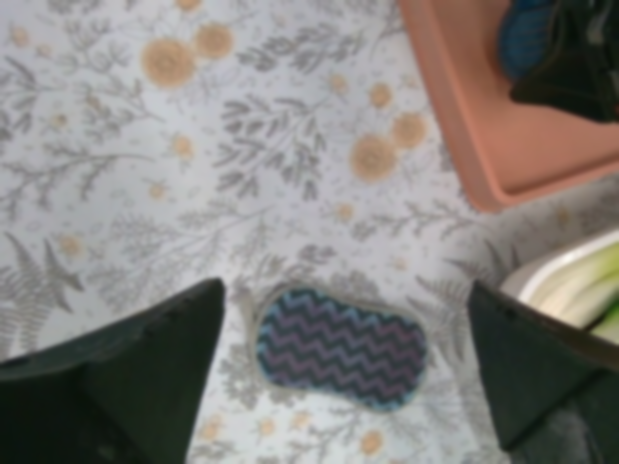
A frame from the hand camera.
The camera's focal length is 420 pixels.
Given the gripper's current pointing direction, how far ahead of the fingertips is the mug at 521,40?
approx. 217 millimetres

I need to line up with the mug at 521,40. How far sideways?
right 126 millimetres

